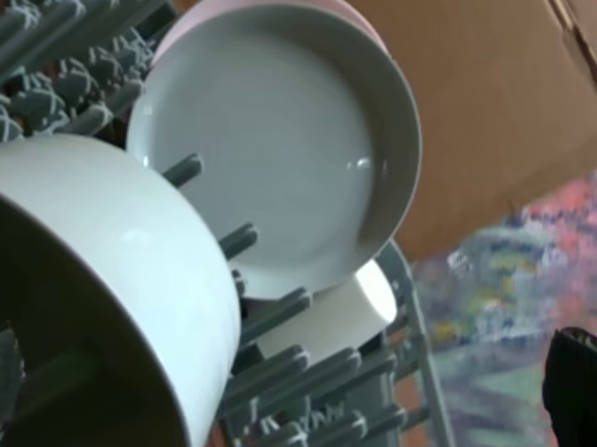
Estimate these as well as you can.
Looking at this photo, what's the depth of the pale grey plate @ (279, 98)?

Close to 358 mm.

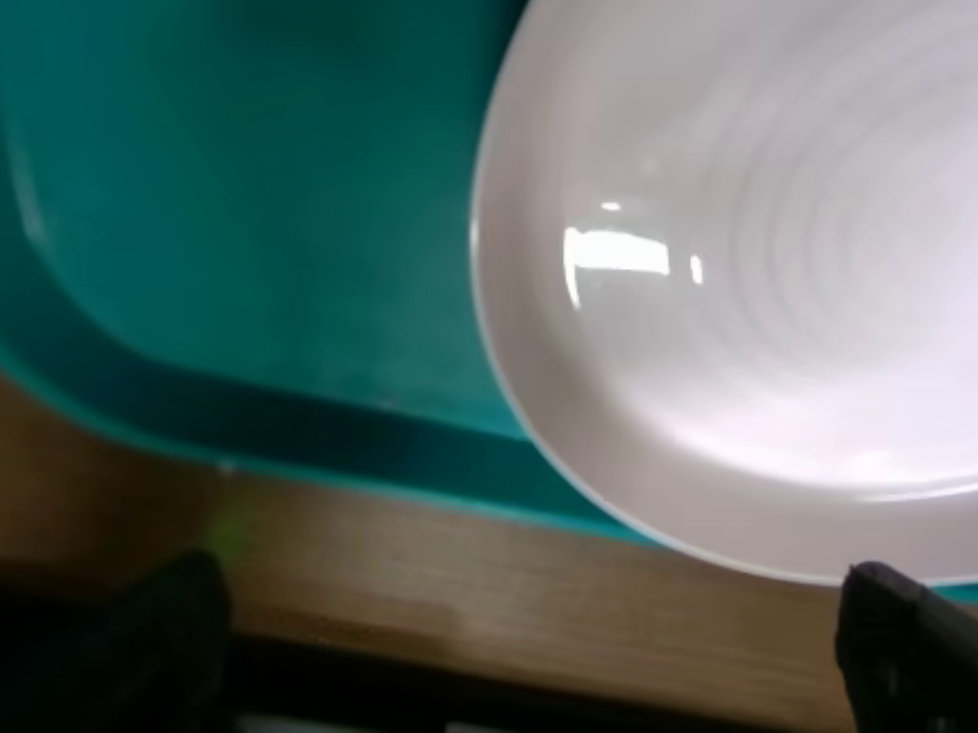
Looking at this photo, what's the depth of the teal tray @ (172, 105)?

Close to 137 mm.

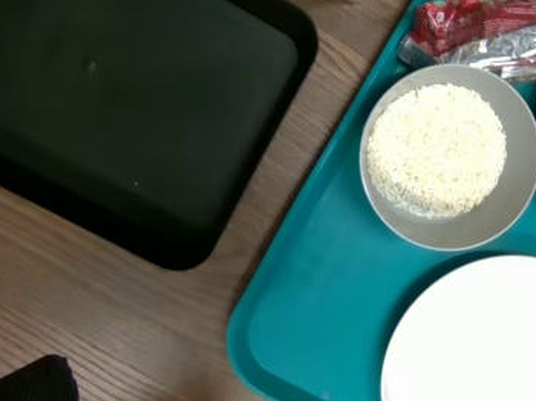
Looking at this photo, what's the depth of the teal tray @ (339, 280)?

Close to 371 mm.

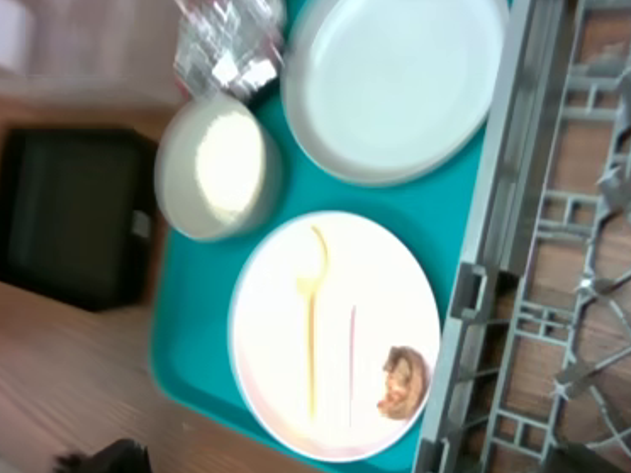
Looking at this photo, what's the depth of the foil wrapper?

Close to 456 mm.

